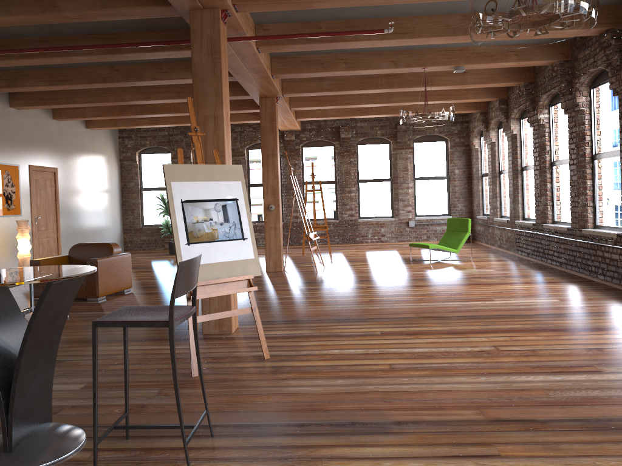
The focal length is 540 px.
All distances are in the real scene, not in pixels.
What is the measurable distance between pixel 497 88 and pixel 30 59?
824 cm

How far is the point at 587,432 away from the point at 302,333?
2.72 m

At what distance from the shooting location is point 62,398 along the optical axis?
3.54 m

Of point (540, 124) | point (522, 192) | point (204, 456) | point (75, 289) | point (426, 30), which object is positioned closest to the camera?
point (204, 456)

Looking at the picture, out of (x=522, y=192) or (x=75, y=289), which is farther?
(x=522, y=192)

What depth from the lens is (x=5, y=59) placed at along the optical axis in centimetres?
668

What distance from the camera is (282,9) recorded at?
527 centimetres

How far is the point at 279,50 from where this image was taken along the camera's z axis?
22.0 ft

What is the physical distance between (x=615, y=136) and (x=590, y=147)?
60 centimetres

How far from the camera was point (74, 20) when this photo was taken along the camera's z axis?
5.36 metres

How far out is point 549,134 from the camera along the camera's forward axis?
909 centimetres

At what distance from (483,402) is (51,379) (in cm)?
247

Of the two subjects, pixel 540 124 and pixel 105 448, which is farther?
pixel 540 124

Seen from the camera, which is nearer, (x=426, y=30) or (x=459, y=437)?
(x=459, y=437)

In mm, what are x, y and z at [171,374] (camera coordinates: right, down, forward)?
(-1023, 1223, 3948)

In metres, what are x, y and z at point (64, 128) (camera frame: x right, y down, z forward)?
(-5.34, -1.71, 11.63)

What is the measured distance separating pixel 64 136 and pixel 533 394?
11.0 meters

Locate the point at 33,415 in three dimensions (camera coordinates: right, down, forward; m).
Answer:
(-1.44, 1.08, 2.79)

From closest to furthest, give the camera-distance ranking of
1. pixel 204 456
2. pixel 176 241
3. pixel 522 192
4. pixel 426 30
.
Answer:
pixel 204 456 < pixel 176 241 < pixel 426 30 < pixel 522 192

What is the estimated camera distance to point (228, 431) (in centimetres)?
293

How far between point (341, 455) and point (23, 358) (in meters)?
1.62

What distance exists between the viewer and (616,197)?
23.1 feet

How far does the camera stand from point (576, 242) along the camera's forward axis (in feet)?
25.9
